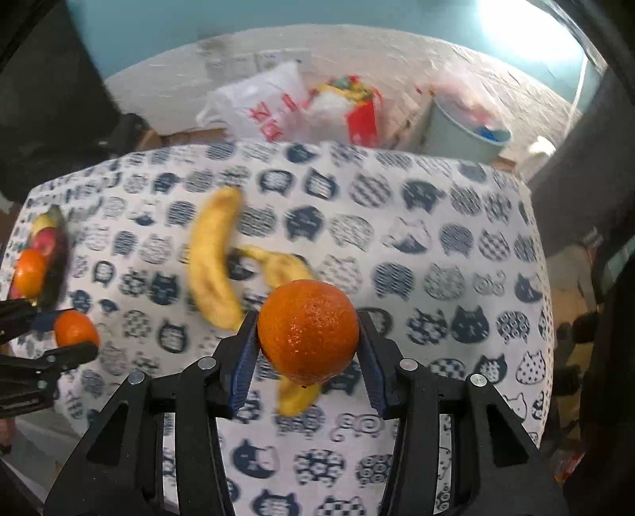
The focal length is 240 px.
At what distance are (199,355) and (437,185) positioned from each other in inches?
11.36

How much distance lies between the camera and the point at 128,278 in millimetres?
225

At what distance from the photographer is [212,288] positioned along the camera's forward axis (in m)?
0.19

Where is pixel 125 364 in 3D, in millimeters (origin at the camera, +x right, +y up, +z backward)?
(-192, -114, -188)

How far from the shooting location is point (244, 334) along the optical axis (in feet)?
0.31

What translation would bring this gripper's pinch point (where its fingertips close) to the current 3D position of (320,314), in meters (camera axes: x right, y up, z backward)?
(0.004, 0.015, 0.037)

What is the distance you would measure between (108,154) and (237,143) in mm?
810

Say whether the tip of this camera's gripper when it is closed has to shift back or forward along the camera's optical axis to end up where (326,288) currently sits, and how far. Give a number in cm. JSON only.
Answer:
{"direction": "back", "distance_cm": 2.6}

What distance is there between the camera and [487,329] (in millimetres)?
176

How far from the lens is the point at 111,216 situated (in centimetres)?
24.6

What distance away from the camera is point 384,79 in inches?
21.57

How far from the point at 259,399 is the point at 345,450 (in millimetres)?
86

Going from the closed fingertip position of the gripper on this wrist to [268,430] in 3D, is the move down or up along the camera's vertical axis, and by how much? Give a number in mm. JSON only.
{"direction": "down", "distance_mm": 106}

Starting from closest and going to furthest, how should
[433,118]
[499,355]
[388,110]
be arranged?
[499,355] < [433,118] < [388,110]

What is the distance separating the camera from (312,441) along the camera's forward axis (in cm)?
15.9

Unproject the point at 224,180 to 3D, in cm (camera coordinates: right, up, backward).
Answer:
(-9.4, 8.8, -26.0)

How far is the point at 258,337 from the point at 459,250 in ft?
0.70

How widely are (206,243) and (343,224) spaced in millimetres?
131

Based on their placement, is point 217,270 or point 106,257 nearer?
point 217,270

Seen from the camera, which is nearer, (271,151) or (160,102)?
(271,151)

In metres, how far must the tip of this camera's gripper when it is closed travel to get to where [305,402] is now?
0.07

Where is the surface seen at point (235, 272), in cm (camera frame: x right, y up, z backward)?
(-6.9, -1.5, -23.0)

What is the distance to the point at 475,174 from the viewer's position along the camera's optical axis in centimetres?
22.5

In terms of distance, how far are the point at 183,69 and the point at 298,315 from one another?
901 millimetres

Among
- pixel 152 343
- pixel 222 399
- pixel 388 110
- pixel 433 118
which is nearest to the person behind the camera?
pixel 222 399

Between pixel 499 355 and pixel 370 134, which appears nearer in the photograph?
pixel 499 355

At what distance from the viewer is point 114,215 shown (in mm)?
247
